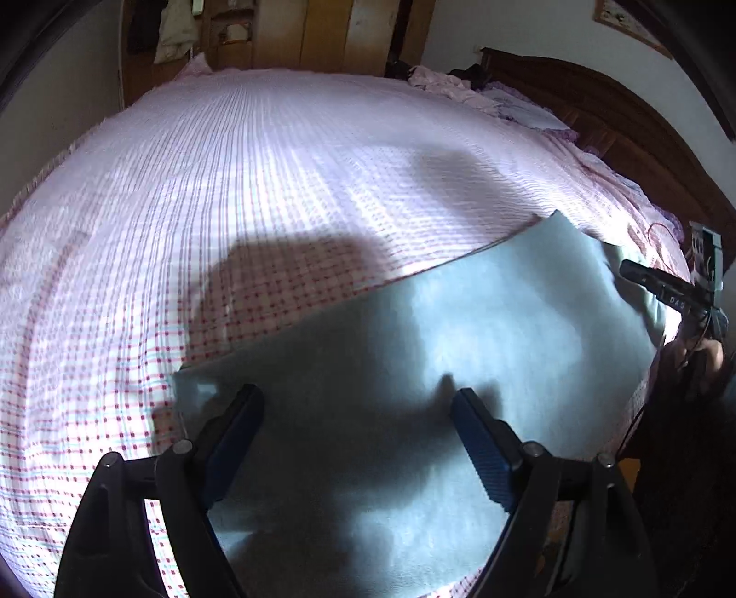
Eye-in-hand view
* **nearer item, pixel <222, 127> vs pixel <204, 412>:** pixel <204, 412>
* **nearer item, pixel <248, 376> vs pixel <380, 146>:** pixel <248, 376>
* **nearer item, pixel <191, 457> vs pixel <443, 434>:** pixel <191, 457>
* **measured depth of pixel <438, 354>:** 12.7 centimetres
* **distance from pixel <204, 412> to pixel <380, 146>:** 32.4 centimetres
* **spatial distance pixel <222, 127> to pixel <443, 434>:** 40.6 centimetres
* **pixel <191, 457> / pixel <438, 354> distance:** 10.8 centimetres
